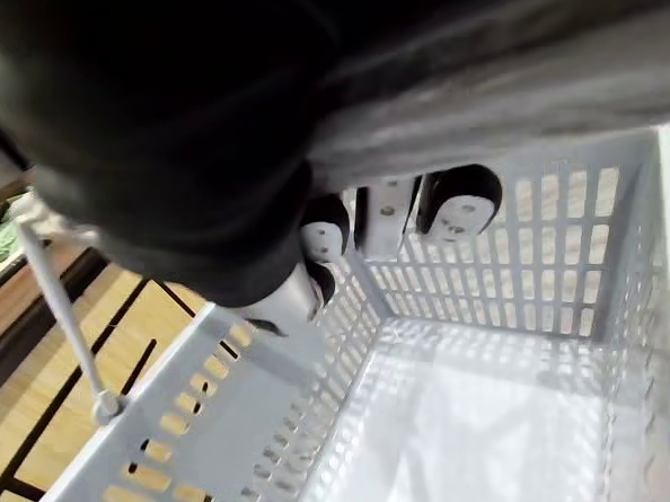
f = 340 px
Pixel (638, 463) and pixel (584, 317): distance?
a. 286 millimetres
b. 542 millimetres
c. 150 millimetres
c.
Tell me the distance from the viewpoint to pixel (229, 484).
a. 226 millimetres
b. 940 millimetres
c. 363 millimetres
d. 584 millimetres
a.
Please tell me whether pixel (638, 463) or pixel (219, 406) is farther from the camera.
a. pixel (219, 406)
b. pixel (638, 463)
a.
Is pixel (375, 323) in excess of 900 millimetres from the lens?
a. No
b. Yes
a.
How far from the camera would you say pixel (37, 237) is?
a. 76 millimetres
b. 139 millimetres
b.
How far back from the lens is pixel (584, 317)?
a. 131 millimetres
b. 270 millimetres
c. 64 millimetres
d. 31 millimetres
b.
